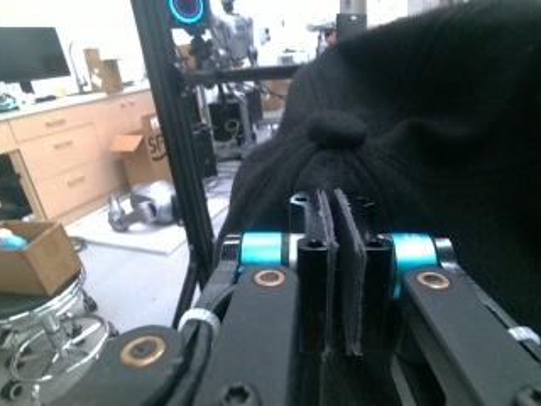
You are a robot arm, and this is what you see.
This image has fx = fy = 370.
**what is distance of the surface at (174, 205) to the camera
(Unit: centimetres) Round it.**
252 centimetres

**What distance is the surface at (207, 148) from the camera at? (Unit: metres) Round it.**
3.62 metres

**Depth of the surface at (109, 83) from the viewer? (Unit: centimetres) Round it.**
317 centimetres

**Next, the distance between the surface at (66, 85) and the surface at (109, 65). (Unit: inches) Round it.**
15 inches

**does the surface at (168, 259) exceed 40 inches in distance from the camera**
yep

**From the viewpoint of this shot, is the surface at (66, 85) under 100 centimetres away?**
nope

